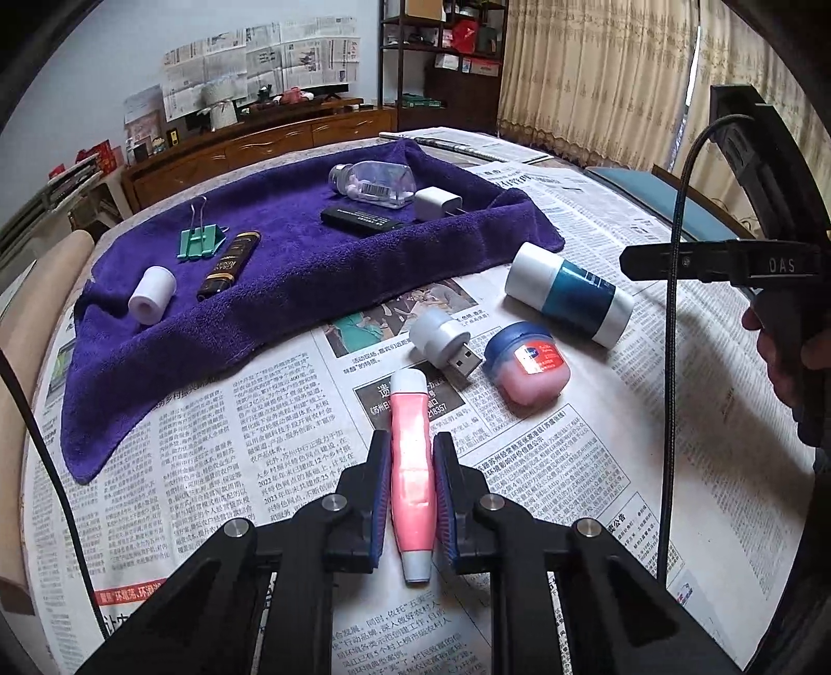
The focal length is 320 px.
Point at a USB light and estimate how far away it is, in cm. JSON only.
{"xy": [441, 343], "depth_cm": 14.2}
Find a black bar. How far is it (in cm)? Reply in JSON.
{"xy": [361, 221], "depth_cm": 22.2}
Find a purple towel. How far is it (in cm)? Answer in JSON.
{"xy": [291, 291], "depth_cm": 15.0}
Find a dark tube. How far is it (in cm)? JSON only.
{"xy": [229, 265], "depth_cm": 18.9}
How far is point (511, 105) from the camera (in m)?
1.984
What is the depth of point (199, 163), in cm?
131.2
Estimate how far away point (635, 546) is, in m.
0.097
